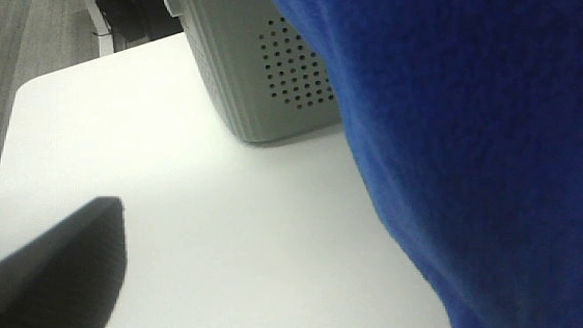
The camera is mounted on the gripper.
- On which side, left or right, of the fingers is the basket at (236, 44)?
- left
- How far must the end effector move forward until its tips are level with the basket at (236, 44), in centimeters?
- about 25.9 centimeters
